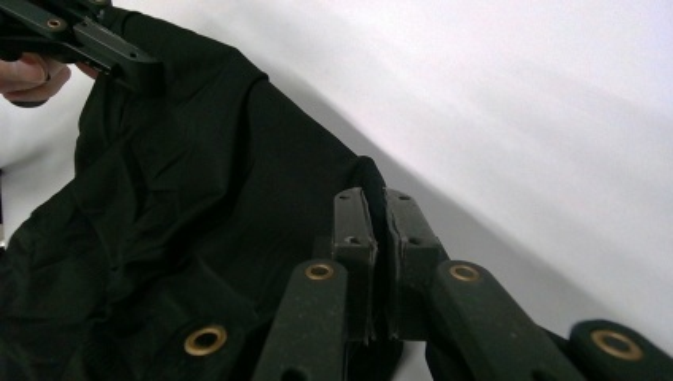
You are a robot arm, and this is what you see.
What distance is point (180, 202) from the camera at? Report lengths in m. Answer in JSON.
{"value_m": 0.179}
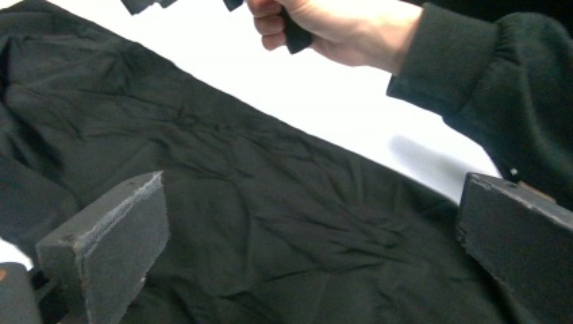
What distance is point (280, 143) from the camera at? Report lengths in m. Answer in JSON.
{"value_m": 0.247}
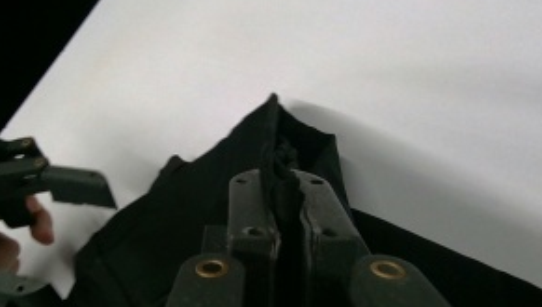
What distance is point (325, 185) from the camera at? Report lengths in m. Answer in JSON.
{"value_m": 0.103}
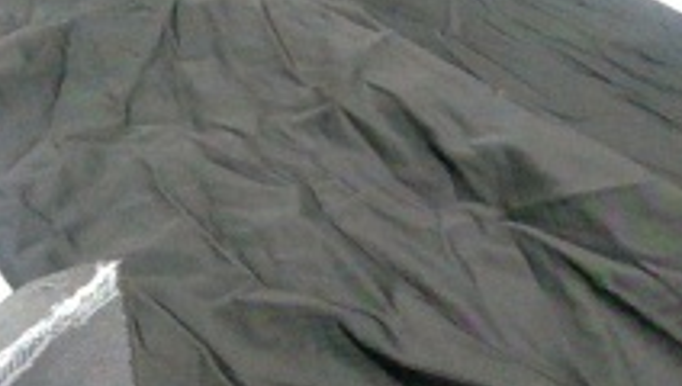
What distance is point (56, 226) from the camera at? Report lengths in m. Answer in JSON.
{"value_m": 0.196}
